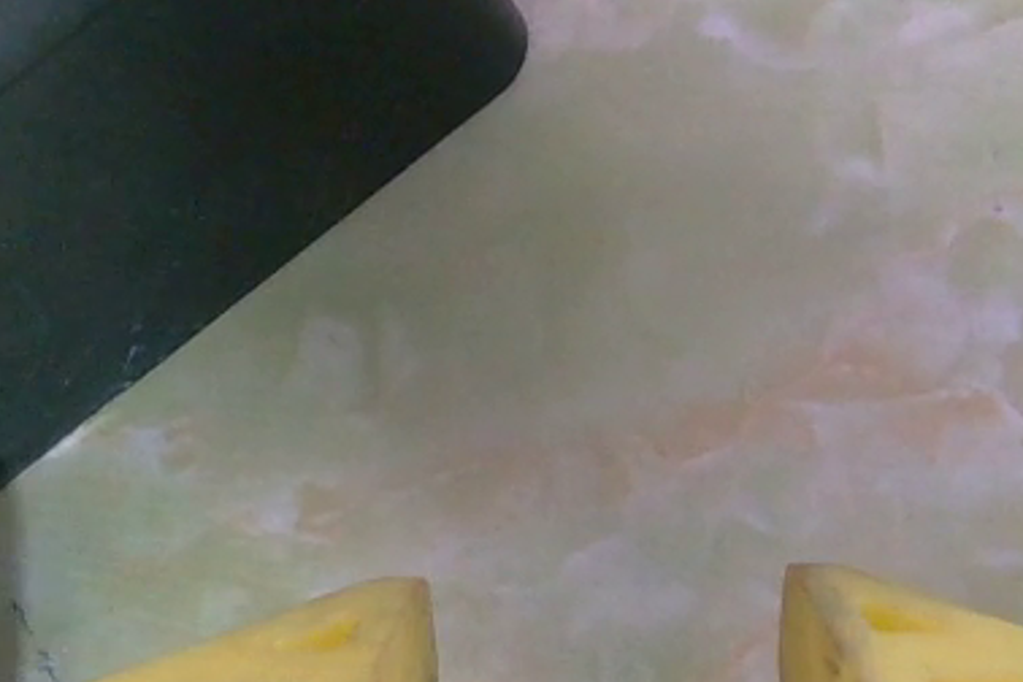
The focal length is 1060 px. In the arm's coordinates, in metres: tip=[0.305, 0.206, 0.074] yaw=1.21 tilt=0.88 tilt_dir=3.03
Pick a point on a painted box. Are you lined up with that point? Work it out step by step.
Painted box: at (66, 128)
Going straight down, the gripper lands at: (737, 635)
Gap right in the image ≈ -0.070 m
Gap up in the image ≈ 0.062 m
Image right, in the arm's axes = (cos(yaw), sin(yaw)) = (cos(1.21), sin(1.21)) = (0.353, 0.936)
Image up, in the arm's axes = (-sin(yaw), cos(yaw)) = (-0.936, 0.353)
Move = gap right × image right + gap up × image up = -0.070 × (0.353, 0.936) + 0.062 × (-0.936, 0.353) = (-0.083, -0.044) m
Target = tip + move = (0.305, 0.206) + (-0.083, -0.044) = (0.222, 0.162) m
Length of the move = √((-0.083)² + (-0.044)²) = 0.094 m
Lined up (within 0.02 m)? 0.094 ≥ 0.02, so no
